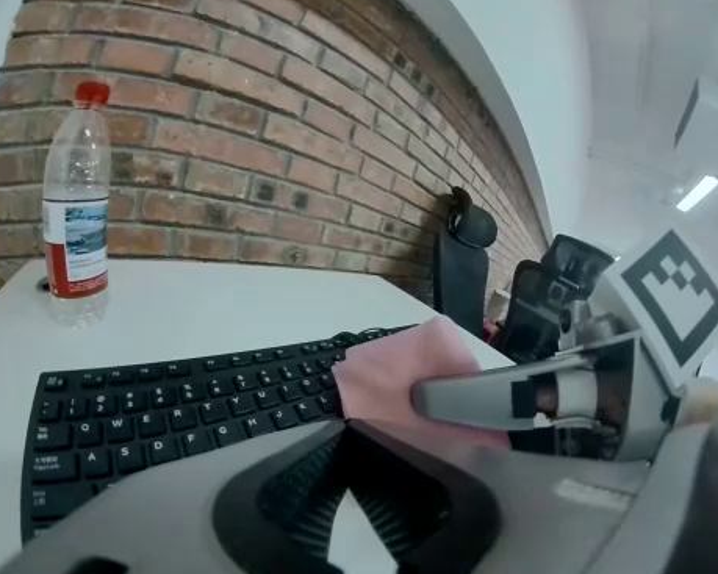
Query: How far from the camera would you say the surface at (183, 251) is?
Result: 361 mm.
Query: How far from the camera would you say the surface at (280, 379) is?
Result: 170 mm.
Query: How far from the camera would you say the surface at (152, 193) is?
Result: 291 mm.
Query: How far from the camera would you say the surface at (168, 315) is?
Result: 222 mm.
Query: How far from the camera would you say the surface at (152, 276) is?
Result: 281 mm.
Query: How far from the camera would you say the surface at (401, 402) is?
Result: 151 mm.
